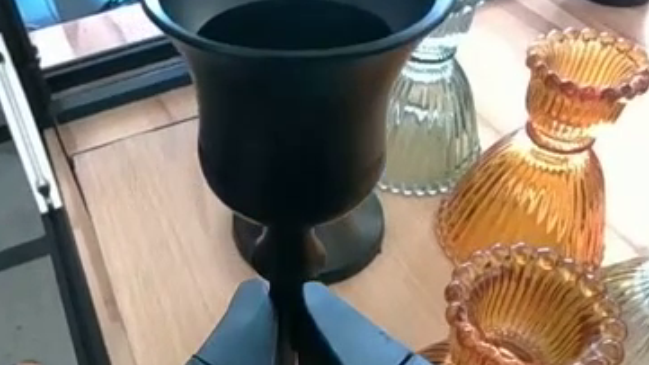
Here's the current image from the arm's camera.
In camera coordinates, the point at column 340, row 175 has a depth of 10cm.
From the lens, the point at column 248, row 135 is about 9cm away.
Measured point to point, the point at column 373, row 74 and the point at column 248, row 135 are 2cm apart.
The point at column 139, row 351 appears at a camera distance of 22cm.
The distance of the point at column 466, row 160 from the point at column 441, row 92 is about 4cm.
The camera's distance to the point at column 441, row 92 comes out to 28cm.
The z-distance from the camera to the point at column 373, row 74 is 9cm.
